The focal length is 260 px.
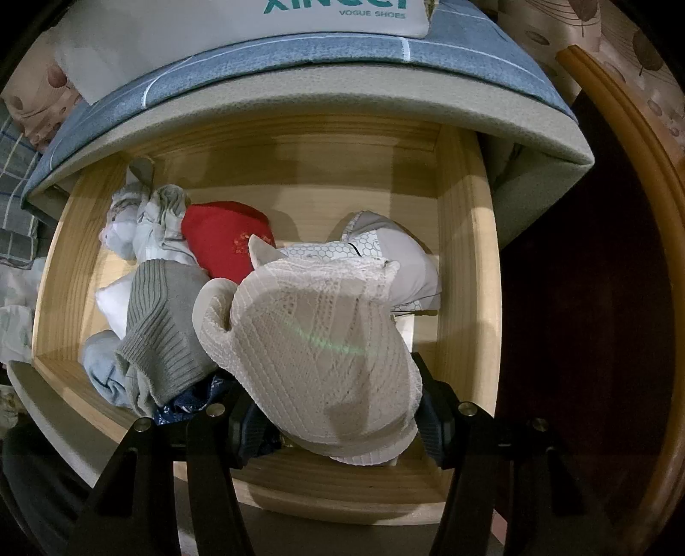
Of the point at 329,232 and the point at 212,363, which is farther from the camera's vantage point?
the point at 329,232

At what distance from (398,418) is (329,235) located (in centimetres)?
15.8

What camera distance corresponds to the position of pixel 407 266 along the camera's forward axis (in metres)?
0.160

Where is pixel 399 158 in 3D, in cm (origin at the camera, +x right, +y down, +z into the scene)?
(5.5, -12.6, 22.4)

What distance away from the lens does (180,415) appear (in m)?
0.118

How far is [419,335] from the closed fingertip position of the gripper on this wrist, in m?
0.081

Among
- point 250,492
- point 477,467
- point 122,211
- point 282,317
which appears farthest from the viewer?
point 122,211

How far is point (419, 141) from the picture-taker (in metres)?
0.214

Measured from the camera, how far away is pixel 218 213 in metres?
0.159

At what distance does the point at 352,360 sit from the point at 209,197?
0.233 m

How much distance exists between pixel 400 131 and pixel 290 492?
0.280 meters

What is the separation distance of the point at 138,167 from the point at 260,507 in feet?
1.137

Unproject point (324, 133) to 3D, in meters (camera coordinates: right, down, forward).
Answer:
(-0.017, -0.154, 0.226)

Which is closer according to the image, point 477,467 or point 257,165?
point 477,467

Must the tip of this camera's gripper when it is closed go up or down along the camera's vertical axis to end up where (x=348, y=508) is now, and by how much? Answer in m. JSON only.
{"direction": "down", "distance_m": 0.072}

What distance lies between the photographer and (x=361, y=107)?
0.262 feet

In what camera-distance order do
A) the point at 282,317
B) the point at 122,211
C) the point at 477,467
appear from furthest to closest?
the point at 122,211
the point at 282,317
the point at 477,467

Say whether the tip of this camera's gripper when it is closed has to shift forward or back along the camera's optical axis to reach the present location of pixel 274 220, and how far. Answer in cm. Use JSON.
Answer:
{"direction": "forward", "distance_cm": 8.7}

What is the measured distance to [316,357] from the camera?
0.074 metres

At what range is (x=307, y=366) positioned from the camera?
0.244 feet

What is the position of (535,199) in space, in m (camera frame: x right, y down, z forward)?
(0.110, -0.052, 0.114)

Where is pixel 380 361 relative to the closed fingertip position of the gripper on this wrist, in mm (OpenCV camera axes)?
(11, -15, -51)

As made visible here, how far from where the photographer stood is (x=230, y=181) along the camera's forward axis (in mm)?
231

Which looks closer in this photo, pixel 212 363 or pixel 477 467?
pixel 477 467

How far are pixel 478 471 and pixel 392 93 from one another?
12.0 centimetres

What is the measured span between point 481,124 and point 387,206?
0.454 ft

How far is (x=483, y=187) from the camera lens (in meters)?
0.133
